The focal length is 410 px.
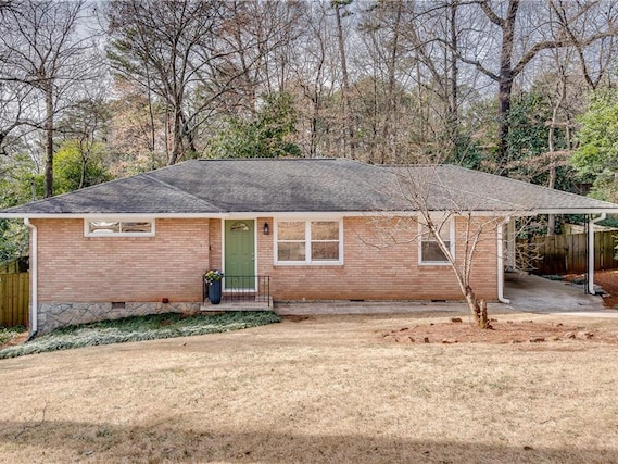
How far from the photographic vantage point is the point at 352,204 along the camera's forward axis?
470 inches

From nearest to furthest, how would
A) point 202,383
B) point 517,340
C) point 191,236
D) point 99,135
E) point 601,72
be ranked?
1. point 202,383
2. point 517,340
3. point 191,236
4. point 601,72
5. point 99,135

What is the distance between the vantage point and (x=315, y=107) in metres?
24.3

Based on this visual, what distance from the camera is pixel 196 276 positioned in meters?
11.8

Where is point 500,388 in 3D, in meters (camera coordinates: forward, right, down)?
(5.15, 2.40, 1.96)

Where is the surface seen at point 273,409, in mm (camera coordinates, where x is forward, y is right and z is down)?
(4779, -414, 2050)

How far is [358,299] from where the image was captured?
476 inches

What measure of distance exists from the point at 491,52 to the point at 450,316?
61.8ft

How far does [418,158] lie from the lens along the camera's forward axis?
14.3 meters

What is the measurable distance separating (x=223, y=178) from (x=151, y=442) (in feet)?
35.2

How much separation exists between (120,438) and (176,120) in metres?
19.1

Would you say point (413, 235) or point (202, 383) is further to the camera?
point (413, 235)

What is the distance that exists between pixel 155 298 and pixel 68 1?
582 inches

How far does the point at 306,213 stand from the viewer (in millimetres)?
11556

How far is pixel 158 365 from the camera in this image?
664cm

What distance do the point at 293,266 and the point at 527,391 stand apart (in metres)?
7.91

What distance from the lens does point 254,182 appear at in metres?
13.7

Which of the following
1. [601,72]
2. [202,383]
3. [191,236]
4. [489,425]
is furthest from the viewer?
[601,72]

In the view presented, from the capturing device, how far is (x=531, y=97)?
70.9ft

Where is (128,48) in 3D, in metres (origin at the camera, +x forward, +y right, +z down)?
(21.07, -9.16, -9.33)

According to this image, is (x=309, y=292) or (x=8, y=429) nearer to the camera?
(x=8, y=429)

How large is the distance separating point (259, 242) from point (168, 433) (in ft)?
26.5

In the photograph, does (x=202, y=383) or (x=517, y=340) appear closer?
(x=202, y=383)
